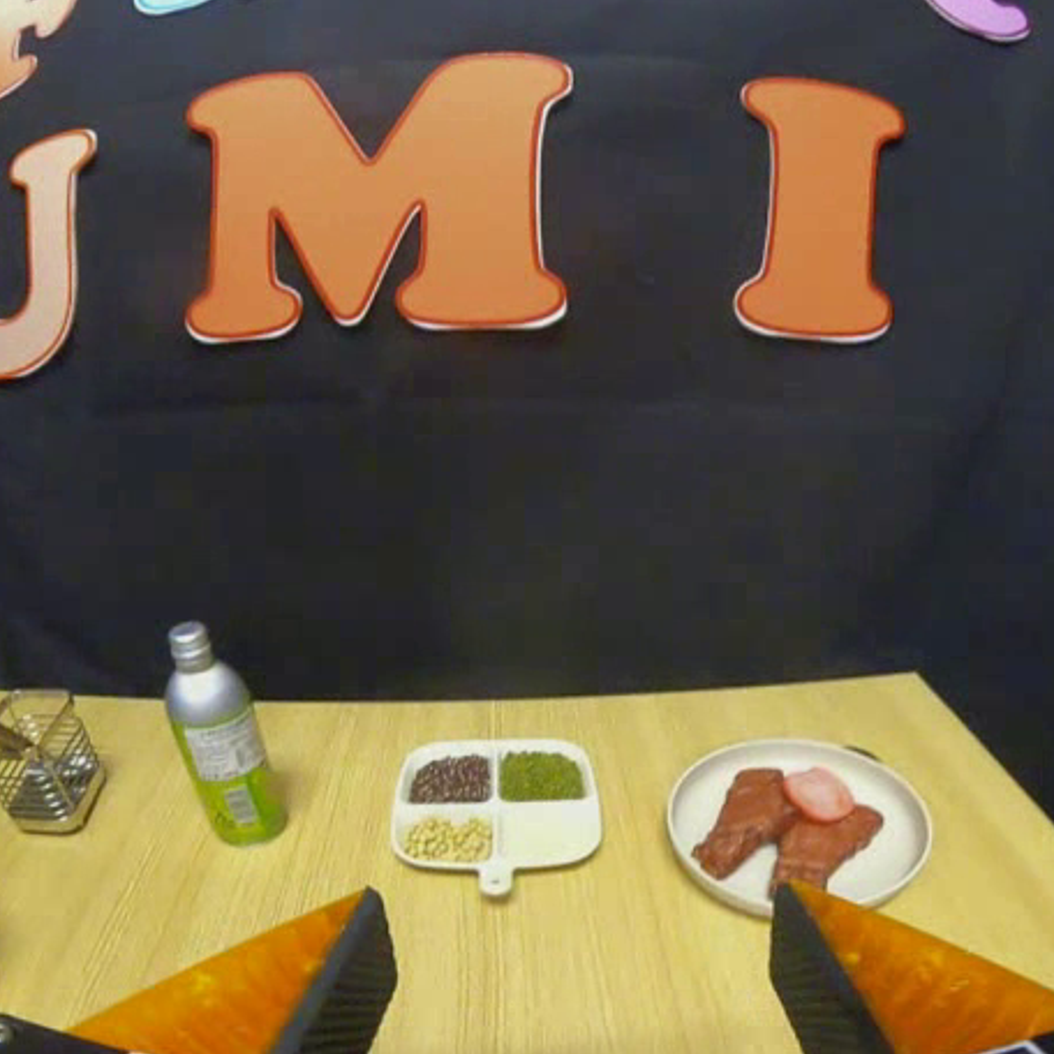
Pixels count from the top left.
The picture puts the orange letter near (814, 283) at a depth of 64 centimeters.
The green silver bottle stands 19 centimeters high.
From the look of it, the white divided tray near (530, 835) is 54 centimeters from the camera.
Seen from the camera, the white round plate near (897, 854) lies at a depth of 52 centimeters.
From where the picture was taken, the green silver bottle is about 47 centimeters away.
